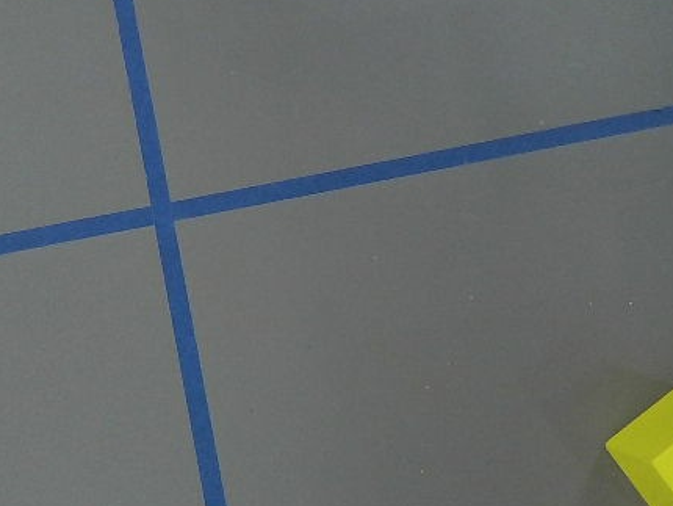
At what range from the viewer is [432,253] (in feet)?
1.234

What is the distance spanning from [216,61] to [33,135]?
0.101 m

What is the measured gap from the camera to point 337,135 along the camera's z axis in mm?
379

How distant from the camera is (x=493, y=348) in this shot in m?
0.373

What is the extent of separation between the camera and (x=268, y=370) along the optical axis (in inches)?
14.35

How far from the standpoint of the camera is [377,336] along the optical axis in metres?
0.370

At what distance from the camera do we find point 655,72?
394mm

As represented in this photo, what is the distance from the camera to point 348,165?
37.8 centimetres

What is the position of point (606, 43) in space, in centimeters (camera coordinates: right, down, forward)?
(14.5, -11.3, 39.4)

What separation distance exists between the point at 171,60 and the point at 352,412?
20.4 cm

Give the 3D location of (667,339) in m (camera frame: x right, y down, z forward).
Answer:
(0.171, 0.045, 0.379)

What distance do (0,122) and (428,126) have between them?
0.721 ft

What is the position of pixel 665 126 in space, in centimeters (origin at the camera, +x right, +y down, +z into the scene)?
(17.5, -6.8, 39.1)

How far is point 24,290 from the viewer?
36.0 cm

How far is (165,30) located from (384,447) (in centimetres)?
24.2

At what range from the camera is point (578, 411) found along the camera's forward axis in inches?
14.68

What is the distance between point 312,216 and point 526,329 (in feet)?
0.408

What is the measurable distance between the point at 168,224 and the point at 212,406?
0.094 meters
